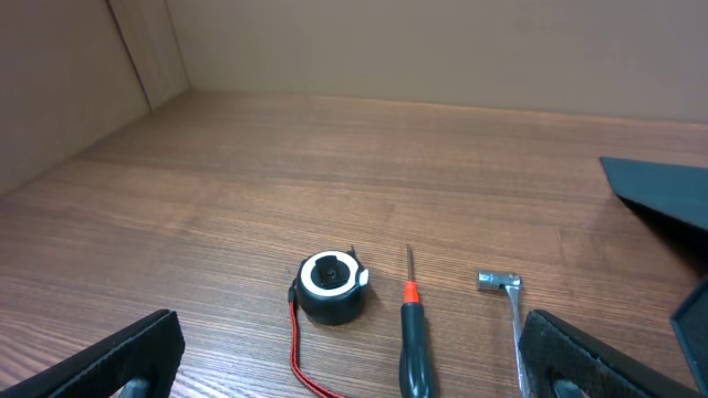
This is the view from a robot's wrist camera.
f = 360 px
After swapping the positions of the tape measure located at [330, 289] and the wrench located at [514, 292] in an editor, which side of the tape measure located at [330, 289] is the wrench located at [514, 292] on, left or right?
left
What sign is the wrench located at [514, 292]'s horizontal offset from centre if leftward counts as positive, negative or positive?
negative
